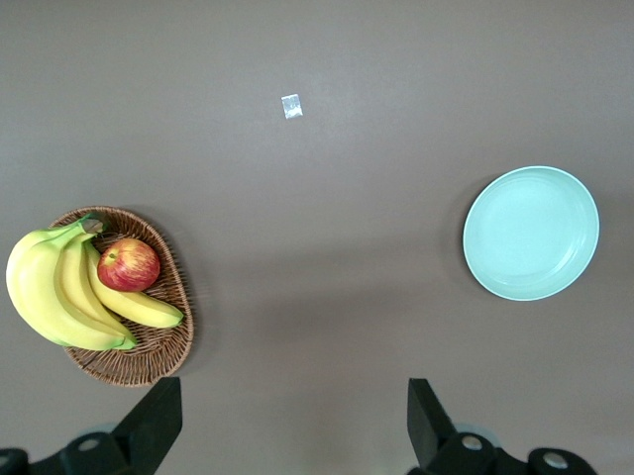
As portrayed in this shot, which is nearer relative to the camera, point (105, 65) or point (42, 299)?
point (42, 299)

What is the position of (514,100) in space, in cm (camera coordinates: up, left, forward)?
(20.0, -27.4, 53.7)

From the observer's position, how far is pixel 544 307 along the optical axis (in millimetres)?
593

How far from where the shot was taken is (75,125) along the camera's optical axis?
54.1cm

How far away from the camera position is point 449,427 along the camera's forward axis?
115 millimetres

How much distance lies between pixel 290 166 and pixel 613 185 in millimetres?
474

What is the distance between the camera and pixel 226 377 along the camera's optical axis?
61.4 cm

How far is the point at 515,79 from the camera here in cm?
53.2

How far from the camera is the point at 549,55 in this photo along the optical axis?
1.725 feet

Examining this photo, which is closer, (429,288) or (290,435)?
(429,288)

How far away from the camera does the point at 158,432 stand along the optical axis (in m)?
0.128

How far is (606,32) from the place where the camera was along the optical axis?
1.707 feet

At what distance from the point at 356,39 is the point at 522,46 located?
0.230 m

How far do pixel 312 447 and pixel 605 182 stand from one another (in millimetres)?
616

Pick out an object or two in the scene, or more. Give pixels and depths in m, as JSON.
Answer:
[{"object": "basket", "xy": [150, 361], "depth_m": 0.594}, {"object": "plate", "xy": [532, 233], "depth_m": 0.568}]

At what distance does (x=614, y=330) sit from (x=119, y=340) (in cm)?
74.4

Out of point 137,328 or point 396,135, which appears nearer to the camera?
point 396,135

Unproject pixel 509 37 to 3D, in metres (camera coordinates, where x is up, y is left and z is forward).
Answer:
(0.281, -0.260, 0.522)
